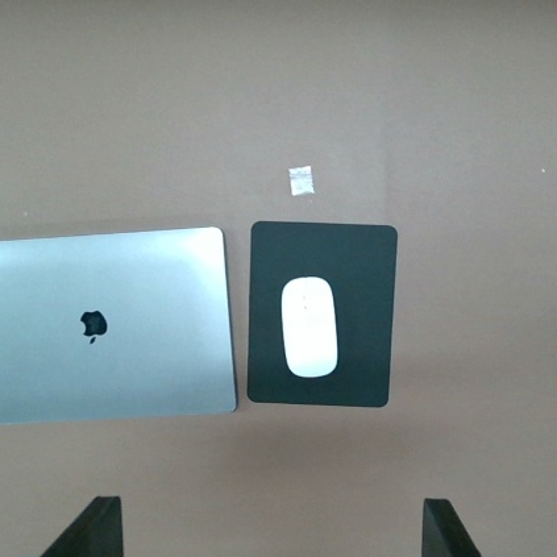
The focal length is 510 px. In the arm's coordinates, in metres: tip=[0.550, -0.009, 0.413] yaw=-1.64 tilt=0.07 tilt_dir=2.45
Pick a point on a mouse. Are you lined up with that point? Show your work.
Mouse: at (308, 319)
Going straight down, the gripper lands at: (310, 323)
Error right in the picture ~ -0.001 m
Error up in the picture ~ 0.004 m
Picture right, in the arm's axes = (cos(yaw), sin(yaw)) = (cos(-1.64), sin(-1.64)) = (-0.069, -0.998)
Picture up, in the arm's axes = (-sin(yaw), cos(yaw)) = (0.998, -0.069)
Move = error right * picture right + error up * picture up = -0.001 * (-0.069, -0.998) + 0.004 * (0.998, -0.069) = (0.004, 0.001) m
Goal = tip + move = (0.550, -0.009) + (0.004, 0.001) = (0.554, -0.008) m
Distance to move = sqrt(0.004**2 + 0.001**2) = 0.004 m
Lined up (within 0.02 m)? 0.004 < 0.02, so yes
